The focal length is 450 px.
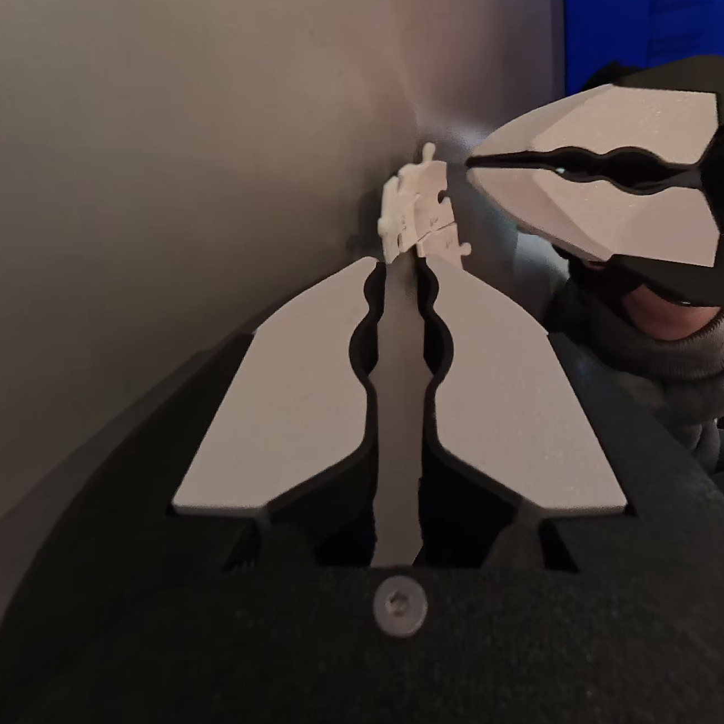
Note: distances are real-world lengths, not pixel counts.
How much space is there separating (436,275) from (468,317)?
0.061 ft

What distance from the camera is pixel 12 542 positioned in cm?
8.8

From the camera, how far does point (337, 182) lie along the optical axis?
5.00 inches

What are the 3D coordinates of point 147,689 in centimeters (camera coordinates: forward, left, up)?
(5.1, 2.0, -3.1)

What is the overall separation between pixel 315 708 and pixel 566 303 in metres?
0.292

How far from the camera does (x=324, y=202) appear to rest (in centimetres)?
12.5

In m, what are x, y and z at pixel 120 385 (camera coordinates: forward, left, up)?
(0.095, 0.046, -0.003)

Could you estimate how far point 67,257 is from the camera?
0.268 feet

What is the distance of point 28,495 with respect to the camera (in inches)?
3.46

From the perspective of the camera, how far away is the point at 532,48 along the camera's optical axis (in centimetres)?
21.9

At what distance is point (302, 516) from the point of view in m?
0.072

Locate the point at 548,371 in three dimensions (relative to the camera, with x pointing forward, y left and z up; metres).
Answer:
(0.083, -0.036, -0.001)

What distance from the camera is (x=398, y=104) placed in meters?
0.141

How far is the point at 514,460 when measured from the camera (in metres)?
0.070

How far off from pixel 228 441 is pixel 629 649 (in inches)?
2.32
